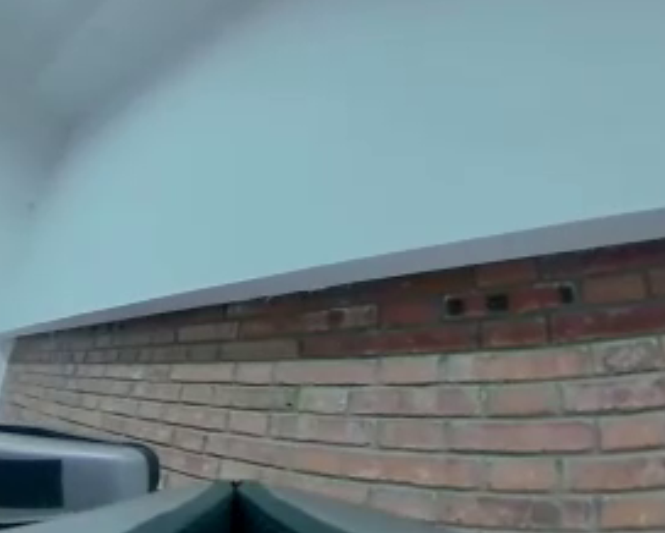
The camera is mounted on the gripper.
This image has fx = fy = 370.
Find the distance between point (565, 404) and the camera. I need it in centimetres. 55.5 cm
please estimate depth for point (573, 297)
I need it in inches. 24.6 in
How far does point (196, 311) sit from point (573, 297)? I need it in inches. 35.4 in
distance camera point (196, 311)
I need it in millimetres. 1005 mm
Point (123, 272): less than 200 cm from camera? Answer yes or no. yes
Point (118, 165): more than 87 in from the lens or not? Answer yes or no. no
